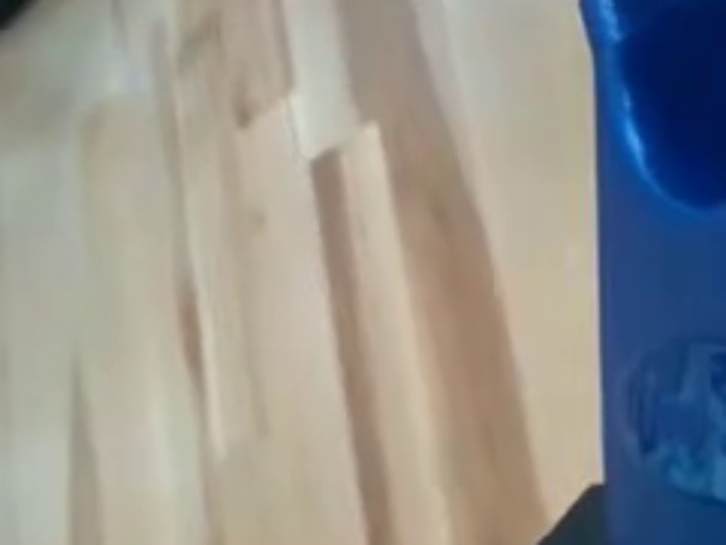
Work out whether point [492, 251] or point [227, 438] is the more distant one. Answer in a sentence.
That's point [227, 438].

Is point [706, 133] farther from the camera than point [432, 52], or is it the other way around? Tell me briefly.
Point [432, 52], I'd say.

is point [519, 543] nearer to camera compared to point [447, 91]
True or false?
True.

what depth is point [317, 462] at
Tell me briefly.
42.2cm, roughly.

